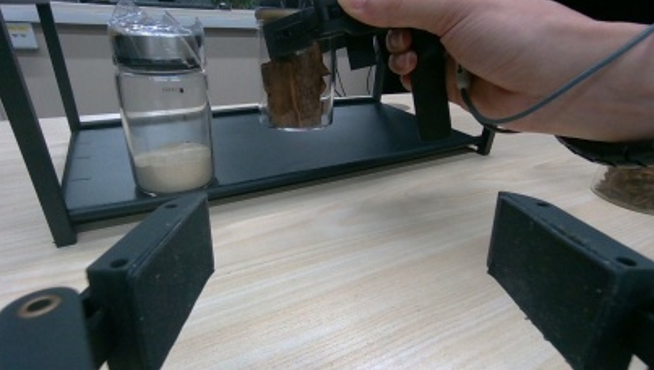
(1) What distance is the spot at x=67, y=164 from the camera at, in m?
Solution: 0.28m
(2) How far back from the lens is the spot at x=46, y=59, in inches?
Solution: 50in
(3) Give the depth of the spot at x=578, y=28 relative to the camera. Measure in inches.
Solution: 7in
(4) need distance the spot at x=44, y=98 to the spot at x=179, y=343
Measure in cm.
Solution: 160cm
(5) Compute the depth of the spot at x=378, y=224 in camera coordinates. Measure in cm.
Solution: 25cm
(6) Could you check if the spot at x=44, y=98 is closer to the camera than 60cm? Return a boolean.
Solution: false
